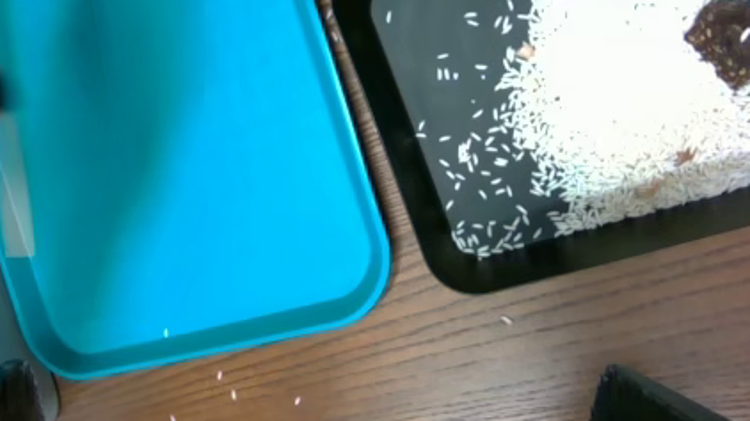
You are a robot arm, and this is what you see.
Question: In order to align with the brown food scrap near (x=738, y=39), should the arm translate left or right?
Options: right | left
Answer: right

Question: How far is the teal tray near (x=208, y=253) from the end effector fingertips?
Options: 160mm | 581mm | 305mm
Answer: 305mm

Question: Along the approach vector, what's the offset from the TCP to the brown food scrap near (x=738, y=39)?
Options: 184mm | 361mm
Answer: 184mm

Question: How far above or below the gripper's pointing line is the brown food scrap near (x=738, y=39) in the wrist camera image?
Options: 24mm up | 24mm down
Answer: 24mm up

